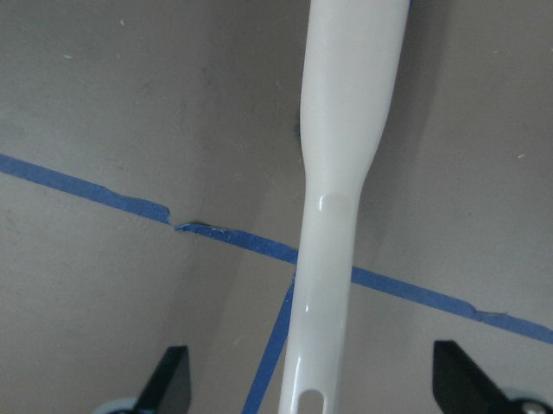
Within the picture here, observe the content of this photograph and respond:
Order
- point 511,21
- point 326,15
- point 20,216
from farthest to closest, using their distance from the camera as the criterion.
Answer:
1. point 20,216
2. point 511,21
3. point 326,15

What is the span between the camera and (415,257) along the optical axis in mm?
234

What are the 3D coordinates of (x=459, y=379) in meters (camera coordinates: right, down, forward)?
(0.056, 0.053, 0.123)

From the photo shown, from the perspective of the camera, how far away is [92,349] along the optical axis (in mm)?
247

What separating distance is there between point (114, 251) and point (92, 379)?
88 mm

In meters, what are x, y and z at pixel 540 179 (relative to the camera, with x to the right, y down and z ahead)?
(0.147, -0.016, 0.223)

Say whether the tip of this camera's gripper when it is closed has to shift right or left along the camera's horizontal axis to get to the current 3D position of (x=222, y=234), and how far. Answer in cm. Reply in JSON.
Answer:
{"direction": "left", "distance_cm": 4.4}

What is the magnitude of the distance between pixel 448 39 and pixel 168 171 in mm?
163

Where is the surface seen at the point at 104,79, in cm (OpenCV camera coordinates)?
(-9.0, -6.8, 21.0)

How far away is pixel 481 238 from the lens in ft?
0.758

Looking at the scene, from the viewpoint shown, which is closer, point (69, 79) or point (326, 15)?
point (326, 15)

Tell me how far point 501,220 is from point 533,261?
3.4cm

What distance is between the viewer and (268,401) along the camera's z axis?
257mm

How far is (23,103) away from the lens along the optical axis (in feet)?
0.697

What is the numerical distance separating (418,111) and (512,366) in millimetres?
173

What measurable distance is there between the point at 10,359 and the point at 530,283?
321mm

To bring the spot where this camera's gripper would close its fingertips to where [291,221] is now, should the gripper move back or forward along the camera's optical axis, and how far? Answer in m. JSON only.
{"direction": "forward", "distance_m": 0.068}

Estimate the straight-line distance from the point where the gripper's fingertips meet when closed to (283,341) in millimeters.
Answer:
90

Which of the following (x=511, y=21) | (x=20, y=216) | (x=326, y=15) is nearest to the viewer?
(x=326, y=15)

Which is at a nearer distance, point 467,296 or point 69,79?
point 69,79

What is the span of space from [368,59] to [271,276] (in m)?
0.132

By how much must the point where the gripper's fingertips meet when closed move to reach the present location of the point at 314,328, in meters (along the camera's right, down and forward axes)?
(0.003, -0.008, 0.007)

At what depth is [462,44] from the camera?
0.675 ft

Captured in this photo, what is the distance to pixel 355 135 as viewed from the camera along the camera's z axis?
0.545ft

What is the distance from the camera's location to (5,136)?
21.6 centimetres

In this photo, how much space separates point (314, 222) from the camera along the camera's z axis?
16.6 centimetres

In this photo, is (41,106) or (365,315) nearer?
(41,106)
